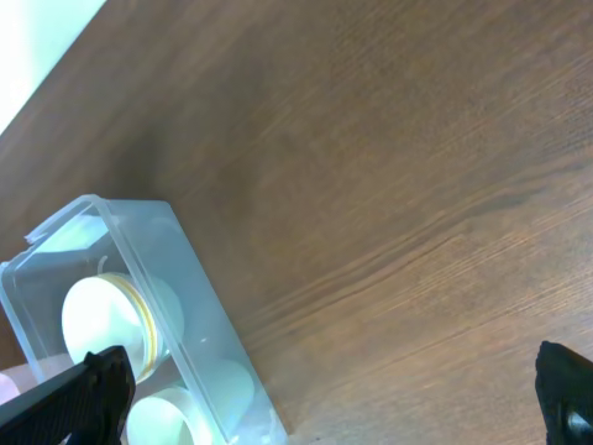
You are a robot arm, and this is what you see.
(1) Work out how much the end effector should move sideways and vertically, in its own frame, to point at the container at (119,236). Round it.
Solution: 18 cm to the left and 9 cm down
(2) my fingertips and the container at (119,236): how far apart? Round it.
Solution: 32 cm
